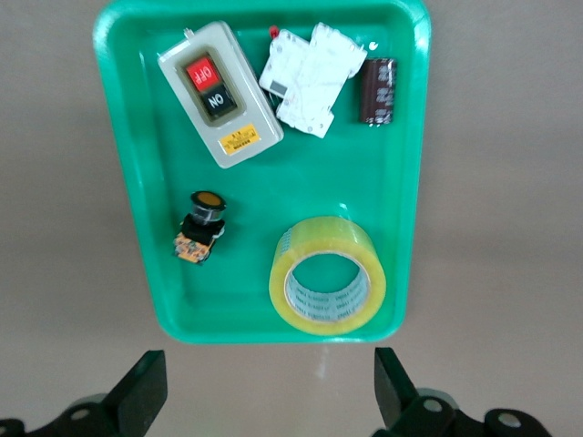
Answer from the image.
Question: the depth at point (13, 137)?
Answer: Somewhere near 0.333 metres.

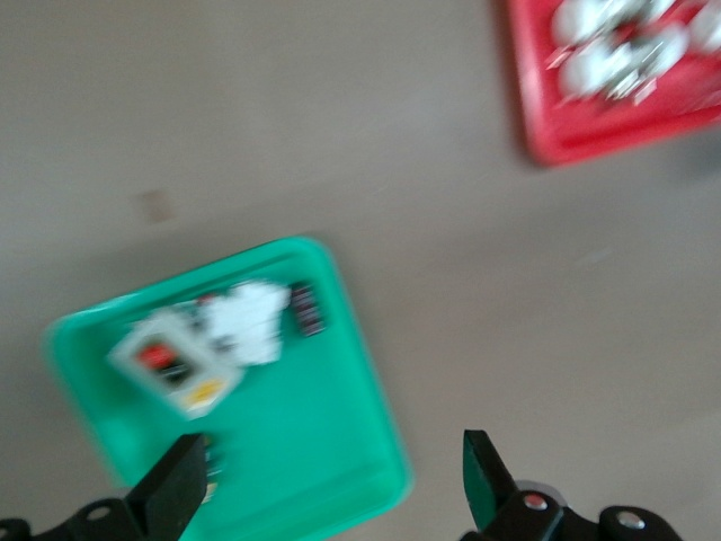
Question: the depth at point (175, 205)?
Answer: Somewhere near 0.409 metres.

